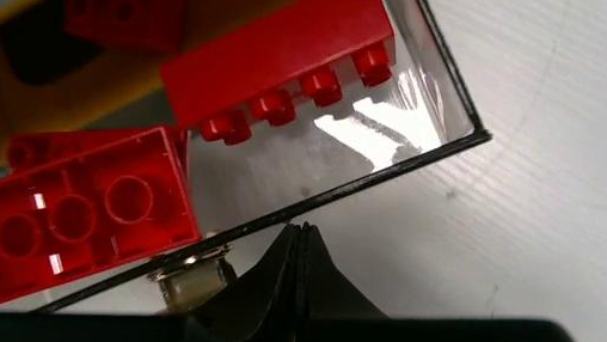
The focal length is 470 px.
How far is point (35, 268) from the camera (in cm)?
12.5
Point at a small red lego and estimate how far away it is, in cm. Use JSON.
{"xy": [290, 57], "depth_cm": 12.3}
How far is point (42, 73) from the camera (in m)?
0.17
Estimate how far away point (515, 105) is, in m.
0.23
